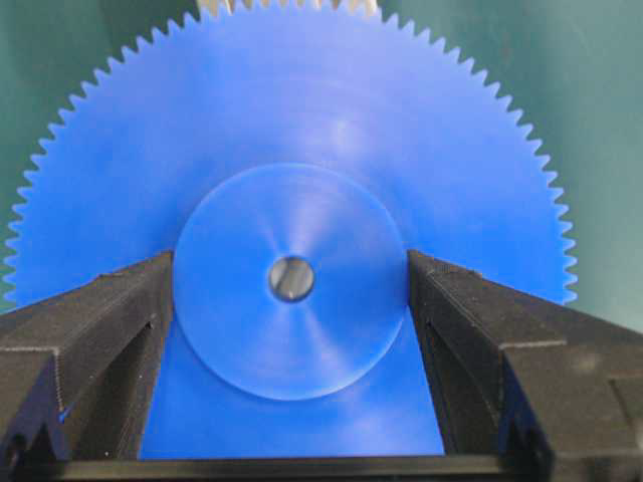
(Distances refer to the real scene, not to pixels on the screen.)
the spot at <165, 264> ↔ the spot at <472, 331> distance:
7.7 cm.
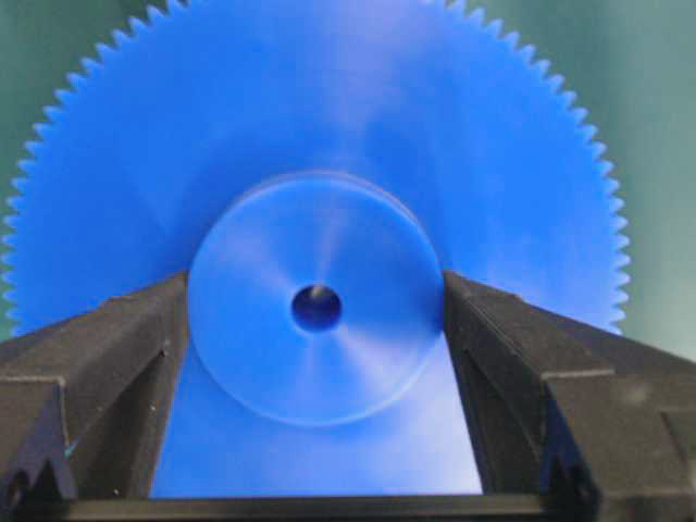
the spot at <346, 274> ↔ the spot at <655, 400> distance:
8.1 cm.
